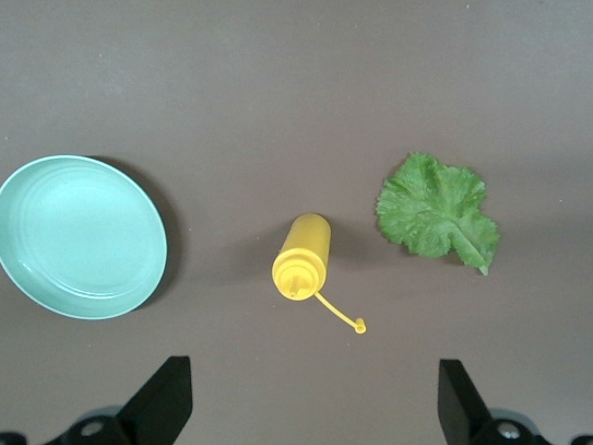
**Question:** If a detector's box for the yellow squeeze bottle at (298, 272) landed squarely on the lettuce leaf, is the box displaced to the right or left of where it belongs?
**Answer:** right

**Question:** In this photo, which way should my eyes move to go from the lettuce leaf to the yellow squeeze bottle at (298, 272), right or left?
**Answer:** left

